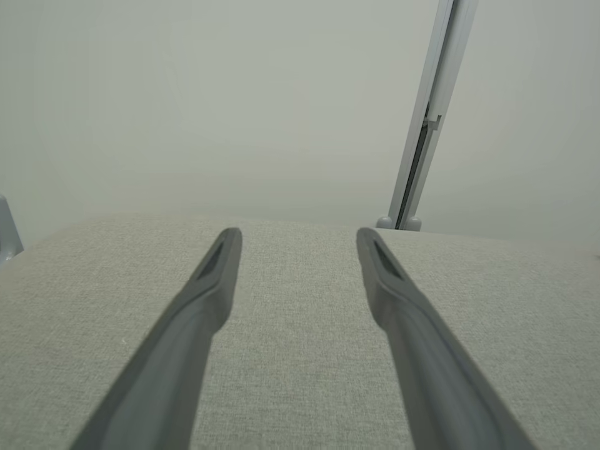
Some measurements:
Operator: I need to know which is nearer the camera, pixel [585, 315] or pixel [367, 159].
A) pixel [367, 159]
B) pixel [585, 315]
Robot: B
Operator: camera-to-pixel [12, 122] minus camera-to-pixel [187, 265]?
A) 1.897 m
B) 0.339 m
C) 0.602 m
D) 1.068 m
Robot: B
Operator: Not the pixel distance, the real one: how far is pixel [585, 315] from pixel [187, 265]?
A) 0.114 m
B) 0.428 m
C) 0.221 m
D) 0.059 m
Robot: B
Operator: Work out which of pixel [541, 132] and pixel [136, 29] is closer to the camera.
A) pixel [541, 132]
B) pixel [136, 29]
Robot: B
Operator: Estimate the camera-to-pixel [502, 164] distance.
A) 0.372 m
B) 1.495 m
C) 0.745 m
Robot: C
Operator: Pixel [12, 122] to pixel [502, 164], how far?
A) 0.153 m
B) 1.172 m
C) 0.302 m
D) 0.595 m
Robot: B
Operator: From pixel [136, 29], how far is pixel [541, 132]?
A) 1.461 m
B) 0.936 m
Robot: B
